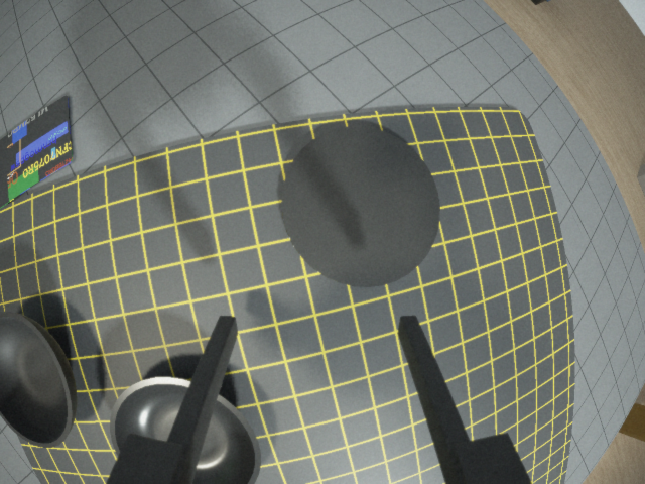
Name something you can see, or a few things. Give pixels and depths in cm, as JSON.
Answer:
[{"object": "coaster", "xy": [361, 207], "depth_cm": 16.1}, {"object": "bowl", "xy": [156, 418], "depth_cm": 13.4}, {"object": "card", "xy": [34, 150], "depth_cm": 13.8}]

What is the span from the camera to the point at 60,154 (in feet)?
0.463

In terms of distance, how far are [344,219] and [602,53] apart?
2.456 metres

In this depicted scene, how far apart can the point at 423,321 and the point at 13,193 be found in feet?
0.889

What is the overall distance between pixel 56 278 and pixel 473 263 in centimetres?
24.7

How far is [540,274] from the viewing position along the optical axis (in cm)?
18.1

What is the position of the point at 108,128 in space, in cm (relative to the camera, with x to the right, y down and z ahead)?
(-12.9, -6.8, 15.0)

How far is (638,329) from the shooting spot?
0.669ft

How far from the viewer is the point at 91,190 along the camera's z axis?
144 mm

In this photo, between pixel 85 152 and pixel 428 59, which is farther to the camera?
pixel 428 59

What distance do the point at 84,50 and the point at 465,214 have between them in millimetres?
286

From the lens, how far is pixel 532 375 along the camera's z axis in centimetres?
17.3

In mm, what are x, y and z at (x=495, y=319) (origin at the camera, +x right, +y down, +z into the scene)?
(108, 48, 172)

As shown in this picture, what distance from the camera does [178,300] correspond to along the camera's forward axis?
147 millimetres

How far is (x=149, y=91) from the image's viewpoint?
0.156 m

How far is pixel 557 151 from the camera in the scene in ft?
0.650

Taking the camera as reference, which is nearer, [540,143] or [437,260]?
[437,260]

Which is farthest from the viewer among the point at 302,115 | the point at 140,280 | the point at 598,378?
the point at 598,378
